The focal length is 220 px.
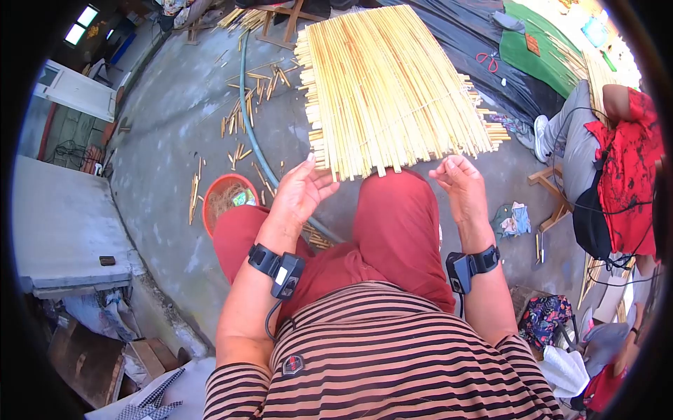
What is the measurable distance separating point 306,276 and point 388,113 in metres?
0.374

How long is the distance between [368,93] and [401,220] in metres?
0.285

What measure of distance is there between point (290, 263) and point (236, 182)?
1.948 ft

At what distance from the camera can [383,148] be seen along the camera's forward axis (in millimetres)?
378

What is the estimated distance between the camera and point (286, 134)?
2.603ft

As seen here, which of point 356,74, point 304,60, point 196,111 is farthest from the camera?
point 196,111

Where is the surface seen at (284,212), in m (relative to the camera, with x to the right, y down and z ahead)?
(-0.087, 0.005, 0.324)

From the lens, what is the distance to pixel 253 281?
0.285m

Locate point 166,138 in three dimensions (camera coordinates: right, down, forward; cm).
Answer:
(-105.3, -43.2, 92.6)

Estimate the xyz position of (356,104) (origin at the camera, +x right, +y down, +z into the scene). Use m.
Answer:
(0.031, -0.222, 0.413)

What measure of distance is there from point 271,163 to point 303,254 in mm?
465

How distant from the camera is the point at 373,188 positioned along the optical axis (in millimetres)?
367

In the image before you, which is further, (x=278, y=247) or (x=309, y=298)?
(x=309, y=298)

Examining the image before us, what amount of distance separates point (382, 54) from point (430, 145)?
296 millimetres

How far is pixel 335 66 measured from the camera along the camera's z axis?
1.489 feet

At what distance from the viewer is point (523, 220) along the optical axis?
60.2 centimetres

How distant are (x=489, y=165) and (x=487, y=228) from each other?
582 mm

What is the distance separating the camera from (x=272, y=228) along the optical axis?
1.033 ft

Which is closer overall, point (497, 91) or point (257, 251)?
point (257, 251)

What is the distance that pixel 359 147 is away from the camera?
0.380m

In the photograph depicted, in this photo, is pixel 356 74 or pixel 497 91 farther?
pixel 497 91

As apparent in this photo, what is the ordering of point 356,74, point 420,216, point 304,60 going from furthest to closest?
point 304,60, point 356,74, point 420,216

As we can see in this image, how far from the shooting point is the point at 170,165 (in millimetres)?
896
